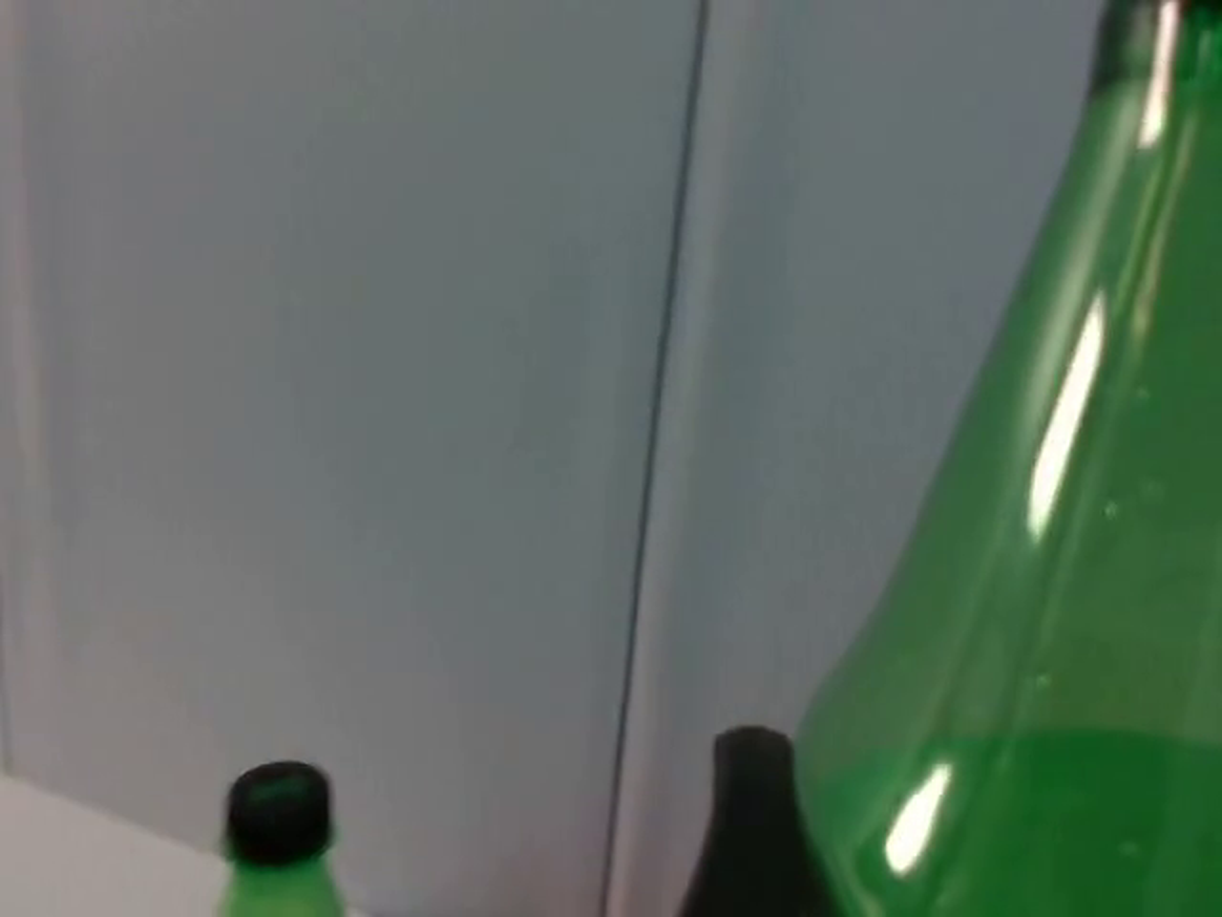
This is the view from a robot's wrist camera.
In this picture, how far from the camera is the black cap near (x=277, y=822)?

I'd say 32.0 centimetres.

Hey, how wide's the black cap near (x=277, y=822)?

Around 2.7 centimetres across.

